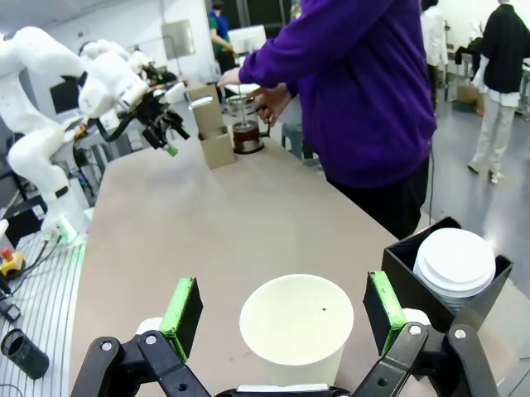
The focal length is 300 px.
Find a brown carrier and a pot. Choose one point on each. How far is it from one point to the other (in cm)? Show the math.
Brown carrier: at (217, 147), depth ≈ 84.6 cm
Pot: at (243, 112), depth ≈ 86.0 cm
Gap across the image ≈ 13.1 cm
Depth gap = 86.0 − 84.6 = 1.4 cm
Distance = √(gap across the image² + depth gap²) = √(13.1² + 1.4²) = 13.2 cm
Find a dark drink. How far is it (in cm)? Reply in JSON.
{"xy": [246, 141], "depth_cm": 90.7}
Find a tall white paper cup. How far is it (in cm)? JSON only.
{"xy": [297, 331], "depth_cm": 25.1}
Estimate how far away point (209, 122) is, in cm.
88.9
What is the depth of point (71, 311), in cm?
66.8
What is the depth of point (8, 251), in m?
0.765
